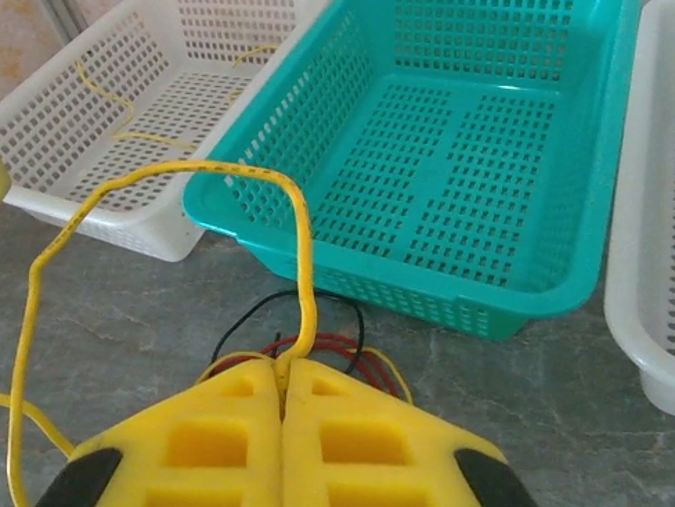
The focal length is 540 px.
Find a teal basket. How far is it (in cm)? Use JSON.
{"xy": [441, 117], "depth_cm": 53.5}
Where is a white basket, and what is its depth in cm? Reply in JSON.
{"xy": [666, 272], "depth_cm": 37.0}
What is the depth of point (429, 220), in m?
0.448
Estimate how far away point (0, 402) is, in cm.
41.4
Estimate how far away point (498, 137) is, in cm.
49.9
